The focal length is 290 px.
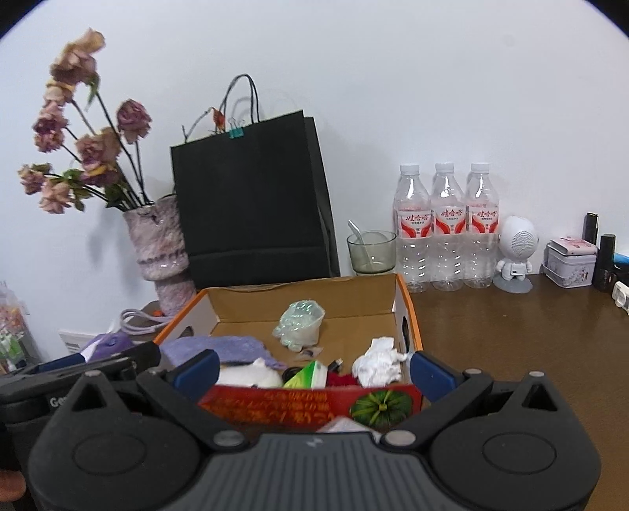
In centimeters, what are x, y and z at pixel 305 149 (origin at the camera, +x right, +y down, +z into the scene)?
(-1.5, -18.5, 37.3)

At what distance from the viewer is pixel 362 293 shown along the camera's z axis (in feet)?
1.469

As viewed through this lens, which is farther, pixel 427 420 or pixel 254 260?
pixel 254 260

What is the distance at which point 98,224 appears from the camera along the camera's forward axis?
0.636 metres

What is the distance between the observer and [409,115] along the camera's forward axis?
427mm

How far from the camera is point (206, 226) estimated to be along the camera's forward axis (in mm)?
464

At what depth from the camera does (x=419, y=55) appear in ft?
1.212

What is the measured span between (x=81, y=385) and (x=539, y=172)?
0.661 metres

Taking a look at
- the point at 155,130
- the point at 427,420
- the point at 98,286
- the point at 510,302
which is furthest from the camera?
the point at 98,286

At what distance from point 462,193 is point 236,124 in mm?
428

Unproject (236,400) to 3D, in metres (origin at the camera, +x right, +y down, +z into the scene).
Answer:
(-0.080, 0.117, 0.269)

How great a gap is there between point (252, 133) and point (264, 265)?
213 millimetres

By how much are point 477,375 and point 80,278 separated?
1063mm

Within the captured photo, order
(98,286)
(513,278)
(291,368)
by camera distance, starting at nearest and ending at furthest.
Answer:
(291,368) < (513,278) < (98,286)

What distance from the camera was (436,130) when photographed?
430 millimetres

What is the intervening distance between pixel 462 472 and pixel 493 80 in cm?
59.0

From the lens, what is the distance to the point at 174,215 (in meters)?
0.496

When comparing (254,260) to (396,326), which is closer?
(396,326)

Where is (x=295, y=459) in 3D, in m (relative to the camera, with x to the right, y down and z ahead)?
(-0.004, 0.034, 0.049)

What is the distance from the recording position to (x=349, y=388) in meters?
0.240

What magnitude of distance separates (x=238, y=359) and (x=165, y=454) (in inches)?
11.77

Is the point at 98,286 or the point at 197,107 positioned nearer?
the point at 197,107

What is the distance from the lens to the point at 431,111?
0.415m
